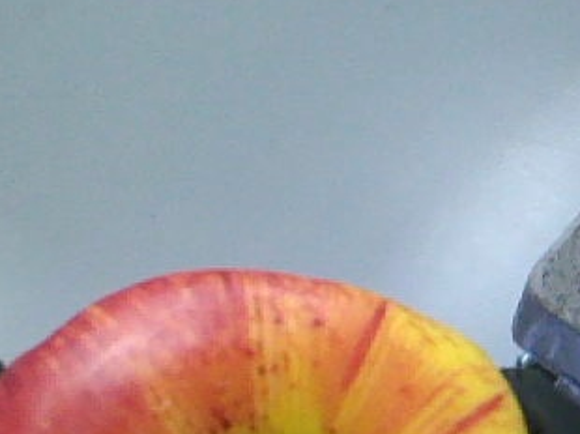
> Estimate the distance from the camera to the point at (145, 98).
It's roughly 1.49 metres from the lens.
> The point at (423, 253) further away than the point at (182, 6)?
No.
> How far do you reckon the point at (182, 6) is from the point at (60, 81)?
Around 0.25 metres, point to point.
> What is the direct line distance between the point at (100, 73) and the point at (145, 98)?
Looks like 0.10 metres.
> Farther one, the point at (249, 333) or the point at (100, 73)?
The point at (100, 73), by depth.
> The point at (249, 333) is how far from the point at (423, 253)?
I get 1.23 metres.
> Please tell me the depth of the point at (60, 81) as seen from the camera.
It's 1.51 metres away.
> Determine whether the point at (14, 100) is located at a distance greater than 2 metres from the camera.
No.
